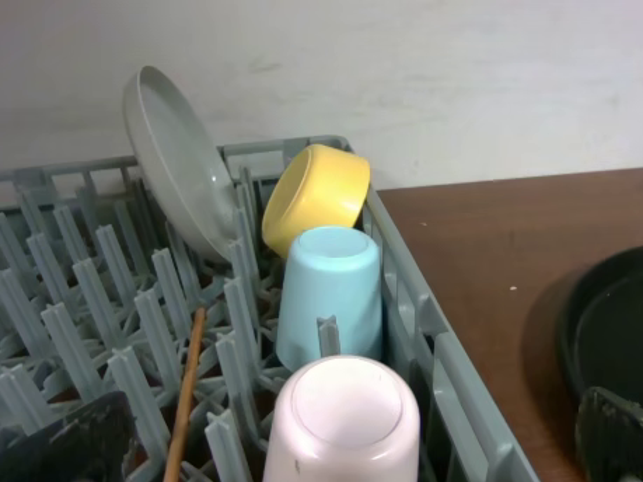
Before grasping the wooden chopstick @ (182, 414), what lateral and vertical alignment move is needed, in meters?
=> left by 0.109, down by 0.142
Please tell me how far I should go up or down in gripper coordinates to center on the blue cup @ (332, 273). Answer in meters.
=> down by 0.058
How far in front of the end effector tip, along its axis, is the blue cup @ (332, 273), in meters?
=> 0.167
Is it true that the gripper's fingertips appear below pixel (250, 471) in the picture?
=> No
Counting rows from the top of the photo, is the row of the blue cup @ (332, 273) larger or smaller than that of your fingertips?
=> Smaller
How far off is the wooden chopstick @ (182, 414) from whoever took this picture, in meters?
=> 0.282
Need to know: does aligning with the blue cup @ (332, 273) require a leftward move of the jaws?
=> Yes
